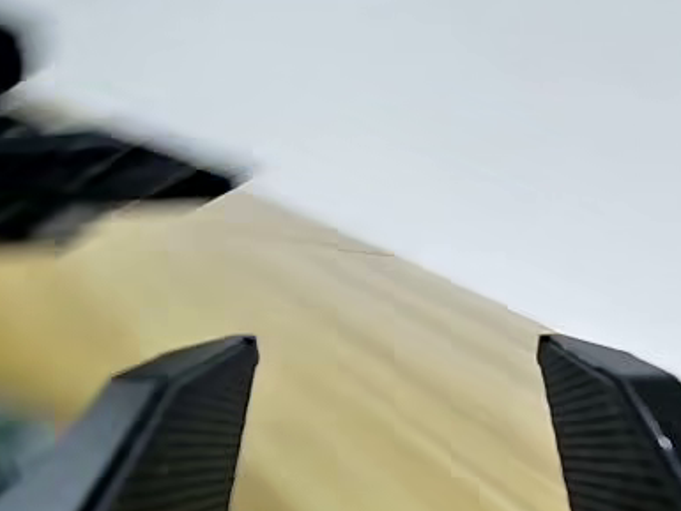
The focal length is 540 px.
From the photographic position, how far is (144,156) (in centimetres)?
25.5

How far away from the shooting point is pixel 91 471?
0.06 metres

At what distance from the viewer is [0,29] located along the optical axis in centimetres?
26.6

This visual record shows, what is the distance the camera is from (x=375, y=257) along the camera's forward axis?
827 millimetres

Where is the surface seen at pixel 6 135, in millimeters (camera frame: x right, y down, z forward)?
(-147, -52, 244)

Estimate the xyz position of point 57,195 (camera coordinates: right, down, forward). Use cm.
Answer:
(-12.9, -2.7, 25.0)

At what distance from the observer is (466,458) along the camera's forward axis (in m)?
0.39

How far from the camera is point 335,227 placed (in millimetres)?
851

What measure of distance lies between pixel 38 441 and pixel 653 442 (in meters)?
0.27

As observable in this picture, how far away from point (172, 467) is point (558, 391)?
2.55 inches

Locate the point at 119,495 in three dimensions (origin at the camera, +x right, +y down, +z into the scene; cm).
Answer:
(-2.4, 2.6, 5.6)

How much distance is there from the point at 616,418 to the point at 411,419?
1.209 feet

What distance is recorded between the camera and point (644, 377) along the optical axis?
0.238ft

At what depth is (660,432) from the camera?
63 millimetres

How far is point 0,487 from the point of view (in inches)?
8.62
